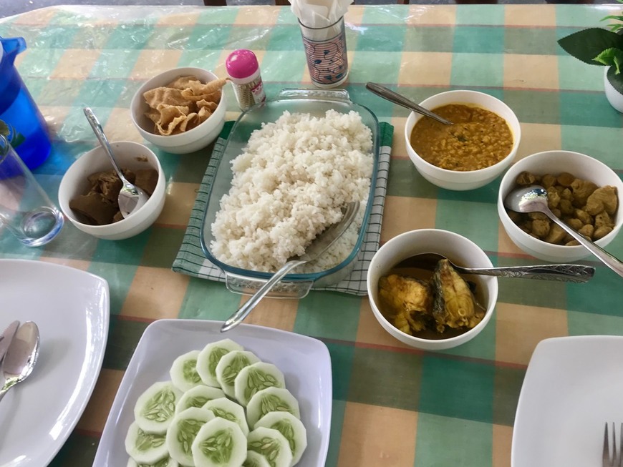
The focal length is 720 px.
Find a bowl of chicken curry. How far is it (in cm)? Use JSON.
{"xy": [431, 290], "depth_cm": 80.7}
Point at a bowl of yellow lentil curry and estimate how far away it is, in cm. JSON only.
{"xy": [463, 140], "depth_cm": 93.9}
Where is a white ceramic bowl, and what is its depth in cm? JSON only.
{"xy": [447, 249], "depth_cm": 83.7}
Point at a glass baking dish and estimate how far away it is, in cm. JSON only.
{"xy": [225, 178], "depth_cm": 98.9}
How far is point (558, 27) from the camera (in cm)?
111.5
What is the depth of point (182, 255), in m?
0.936
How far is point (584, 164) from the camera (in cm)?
86.9
